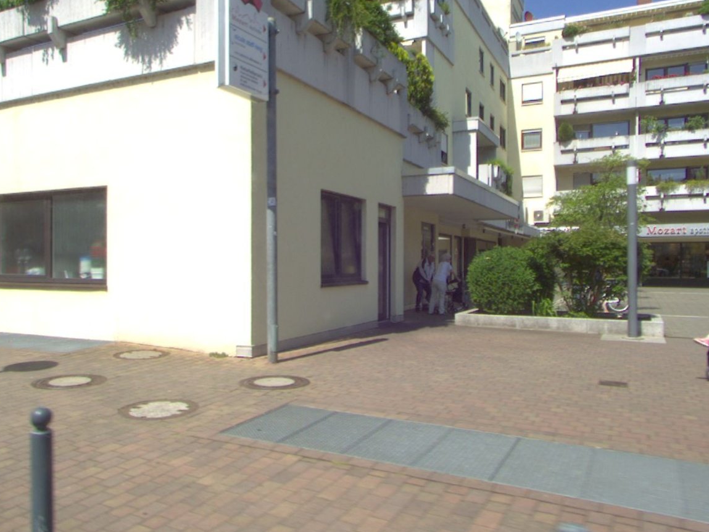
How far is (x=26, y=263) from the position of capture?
1018cm

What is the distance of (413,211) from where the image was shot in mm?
17065

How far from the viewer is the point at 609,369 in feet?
25.1

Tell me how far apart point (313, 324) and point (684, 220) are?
3087cm

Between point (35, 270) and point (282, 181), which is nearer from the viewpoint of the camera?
point (282, 181)

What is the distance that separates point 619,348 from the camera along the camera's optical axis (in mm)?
9858

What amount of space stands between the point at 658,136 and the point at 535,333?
25846mm

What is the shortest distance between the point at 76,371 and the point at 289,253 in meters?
3.33

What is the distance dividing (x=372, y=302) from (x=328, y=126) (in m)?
3.49

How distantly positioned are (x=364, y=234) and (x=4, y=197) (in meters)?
6.54

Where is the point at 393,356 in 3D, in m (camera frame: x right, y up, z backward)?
(0.53, -1.20, -8.43)

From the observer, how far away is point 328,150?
10058 mm

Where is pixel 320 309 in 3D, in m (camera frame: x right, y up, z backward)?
(-0.56, -0.68, -9.86)

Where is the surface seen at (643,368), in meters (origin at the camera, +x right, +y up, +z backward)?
(3.52, -1.20, -7.73)

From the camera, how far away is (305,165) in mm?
9325

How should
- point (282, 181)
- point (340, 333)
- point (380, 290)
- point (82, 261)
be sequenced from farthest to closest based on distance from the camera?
point (380, 290) → point (340, 333) → point (82, 261) → point (282, 181)

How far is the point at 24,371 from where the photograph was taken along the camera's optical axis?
6.97 meters

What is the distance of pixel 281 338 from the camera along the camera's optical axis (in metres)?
8.61

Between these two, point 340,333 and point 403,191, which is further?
point 403,191

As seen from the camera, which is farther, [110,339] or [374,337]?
[374,337]

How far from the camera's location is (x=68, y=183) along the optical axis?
945 centimetres

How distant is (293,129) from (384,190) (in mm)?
3707

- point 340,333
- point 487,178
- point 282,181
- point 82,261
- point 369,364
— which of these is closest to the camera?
point 369,364
